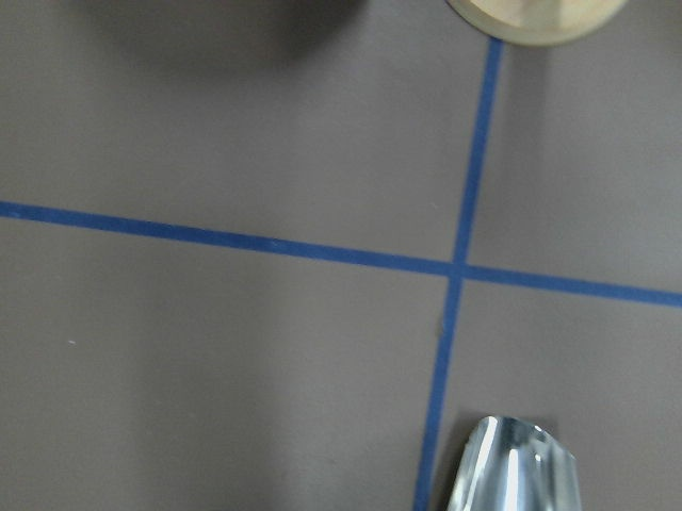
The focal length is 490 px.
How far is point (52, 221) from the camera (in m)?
0.325
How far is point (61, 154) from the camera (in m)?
0.326
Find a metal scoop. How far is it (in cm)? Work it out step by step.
Position in the image: (515, 468)
Edges: (460, 463), (574, 463)
Size in the image = 574 - 460 = 114 px
Physical size ≈ 8.2 cm
Depth = focal length × physical size / size in the image = 490 × 8.2 / 114 = 35.2 cm
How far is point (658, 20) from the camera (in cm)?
34.5
